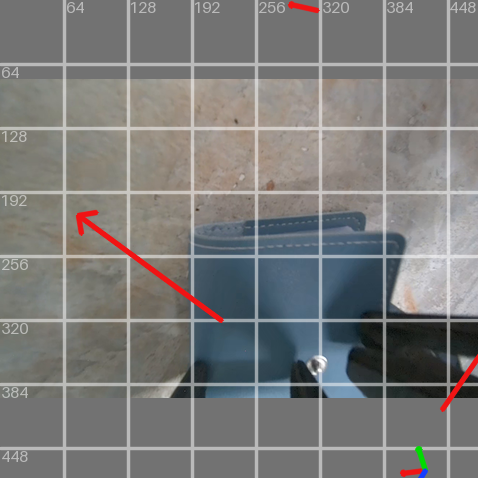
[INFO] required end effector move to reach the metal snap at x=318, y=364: Right: 30 millimetres, up: 1 millimetre and forward: 3 millimetres.
